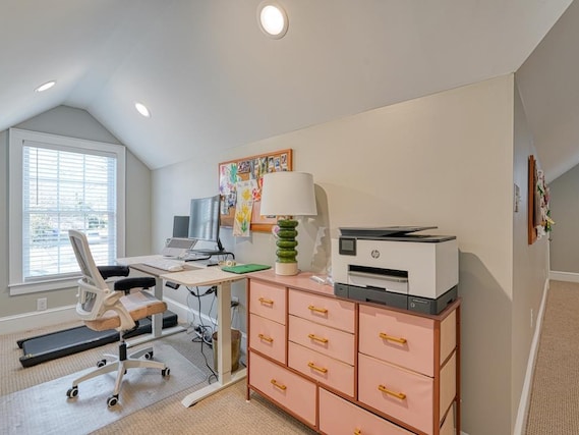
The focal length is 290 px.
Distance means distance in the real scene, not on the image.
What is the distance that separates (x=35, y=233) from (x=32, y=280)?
528 mm

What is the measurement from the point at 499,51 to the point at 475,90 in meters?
0.18

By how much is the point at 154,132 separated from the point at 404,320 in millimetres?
3270

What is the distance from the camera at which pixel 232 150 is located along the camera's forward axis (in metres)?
2.89

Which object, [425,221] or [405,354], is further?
[425,221]

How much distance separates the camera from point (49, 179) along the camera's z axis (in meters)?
3.34

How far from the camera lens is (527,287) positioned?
7.11 ft

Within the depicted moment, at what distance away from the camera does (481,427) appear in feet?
5.10

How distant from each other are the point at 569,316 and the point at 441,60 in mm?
4187

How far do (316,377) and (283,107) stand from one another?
1.84 metres

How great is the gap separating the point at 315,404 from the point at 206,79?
95.7 inches

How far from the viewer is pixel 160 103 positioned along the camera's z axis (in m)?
2.86

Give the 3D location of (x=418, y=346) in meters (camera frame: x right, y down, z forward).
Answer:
(0.56, 0.56, 1.31)

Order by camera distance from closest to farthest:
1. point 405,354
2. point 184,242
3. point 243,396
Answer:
point 405,354
point 243,396
point 184,242

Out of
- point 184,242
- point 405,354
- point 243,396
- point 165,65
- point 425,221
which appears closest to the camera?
point 405,354

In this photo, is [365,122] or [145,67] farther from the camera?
[145,67]

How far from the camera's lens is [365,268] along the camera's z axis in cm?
148

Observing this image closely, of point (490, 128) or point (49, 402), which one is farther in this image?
point (49, 402)

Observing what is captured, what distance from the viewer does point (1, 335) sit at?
2947 millimetres

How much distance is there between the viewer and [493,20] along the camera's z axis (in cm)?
133

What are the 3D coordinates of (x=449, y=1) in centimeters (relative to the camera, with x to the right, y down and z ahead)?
(71, -96, 134)

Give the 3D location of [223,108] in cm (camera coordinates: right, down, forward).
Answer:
(-58, -95, 254)

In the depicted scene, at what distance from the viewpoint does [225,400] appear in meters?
2.00
